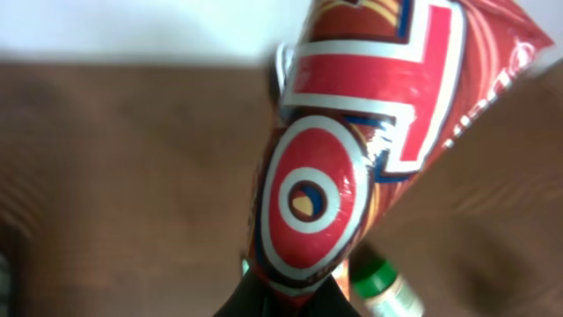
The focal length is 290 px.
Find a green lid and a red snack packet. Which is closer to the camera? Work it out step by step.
Green lid: pixel (374, 277), depth ≈ 39.4 cm
Red snack packet: pixel (407, 62), depth ≈ 5.7 cm
Depths: 5.7 < 39.4
Closer to the camera: red snack packet
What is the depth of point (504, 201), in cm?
57.0
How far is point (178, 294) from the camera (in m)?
0.373
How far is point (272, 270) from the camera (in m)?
0.064
